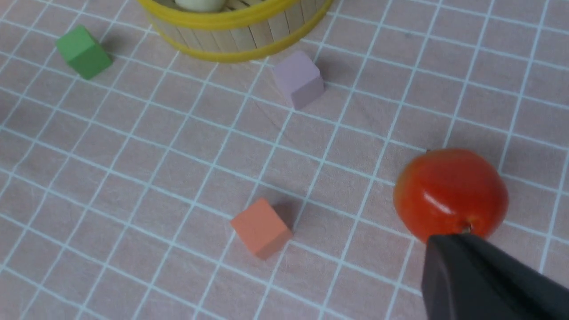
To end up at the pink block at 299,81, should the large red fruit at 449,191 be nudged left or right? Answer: left
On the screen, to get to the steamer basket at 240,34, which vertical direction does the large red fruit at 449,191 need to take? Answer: up
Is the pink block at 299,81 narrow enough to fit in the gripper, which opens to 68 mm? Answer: yes
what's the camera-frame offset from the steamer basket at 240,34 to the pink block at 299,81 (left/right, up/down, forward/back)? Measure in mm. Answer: 56 mm right, 48 mm down, 18 mm back
